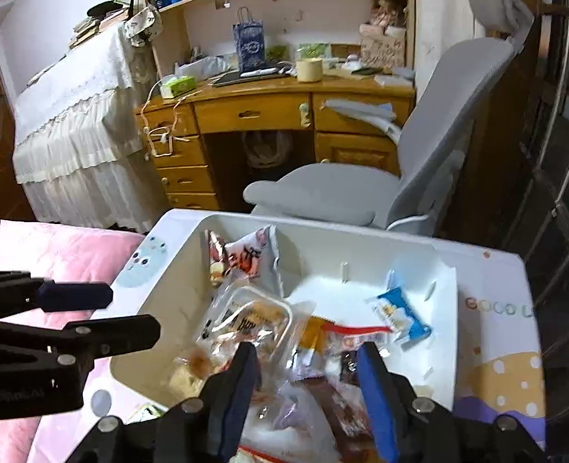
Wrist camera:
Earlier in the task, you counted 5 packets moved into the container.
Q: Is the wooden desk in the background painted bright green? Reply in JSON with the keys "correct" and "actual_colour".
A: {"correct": false, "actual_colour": "orange-brown wood"}
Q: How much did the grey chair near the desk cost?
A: I can't tell the chair's price from a photo.
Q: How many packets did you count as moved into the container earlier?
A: I counted 5 packets moved into the container.
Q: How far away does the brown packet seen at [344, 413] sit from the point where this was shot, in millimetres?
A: approximately 205 millimetres
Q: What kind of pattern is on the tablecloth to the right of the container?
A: It has a printed floral pattern.
